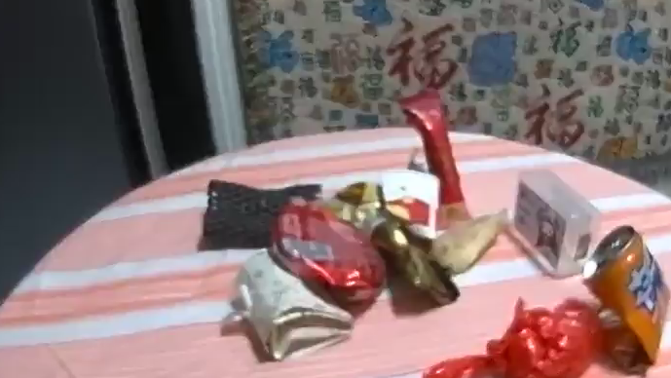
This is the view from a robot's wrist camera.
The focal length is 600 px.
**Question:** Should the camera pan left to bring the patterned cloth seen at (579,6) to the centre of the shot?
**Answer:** no

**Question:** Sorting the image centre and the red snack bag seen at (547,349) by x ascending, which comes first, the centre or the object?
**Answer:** the centre

